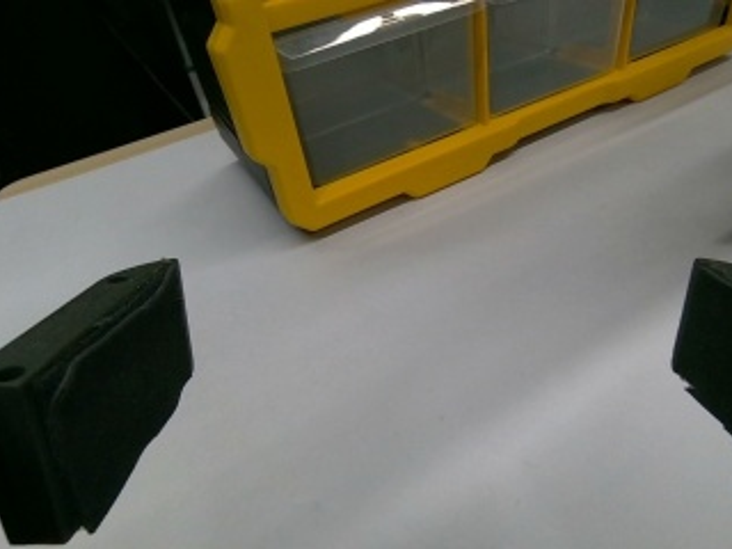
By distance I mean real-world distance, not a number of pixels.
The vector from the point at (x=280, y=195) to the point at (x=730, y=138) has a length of 284mm.
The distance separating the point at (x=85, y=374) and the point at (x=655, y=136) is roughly 353mm.
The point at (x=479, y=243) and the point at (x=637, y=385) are 107mm apart.
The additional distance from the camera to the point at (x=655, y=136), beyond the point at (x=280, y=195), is 54mm.
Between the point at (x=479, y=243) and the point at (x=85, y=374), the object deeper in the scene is the point at (x=479, y=243).
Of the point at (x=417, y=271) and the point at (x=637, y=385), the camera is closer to the point at (x=637, y=385).
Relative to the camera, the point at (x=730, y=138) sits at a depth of 300mm.
